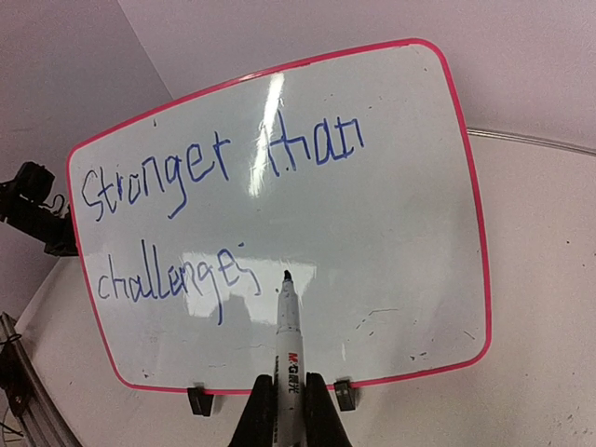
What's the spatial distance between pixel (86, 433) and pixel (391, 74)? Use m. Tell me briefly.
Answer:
The Euclidean distance from pixel (86, 433) to pixel (391, 74) measures 0.585 m.
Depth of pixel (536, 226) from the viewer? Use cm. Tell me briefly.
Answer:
From the lens, pixel (536, 226) is about 33.2 cm away.
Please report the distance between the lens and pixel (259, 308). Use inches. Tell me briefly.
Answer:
Measured from the camera, pixel (259, 308) is 11.2 in away.
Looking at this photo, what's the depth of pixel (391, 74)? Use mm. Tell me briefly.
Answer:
From where the picture was taken, pixel (391, 74) is about 242 mm away.
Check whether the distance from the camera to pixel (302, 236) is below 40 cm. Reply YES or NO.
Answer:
YES
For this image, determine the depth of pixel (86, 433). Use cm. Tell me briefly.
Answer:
From the viewpoint of this photo, pixel (86, 433) is 33.2 cm away.
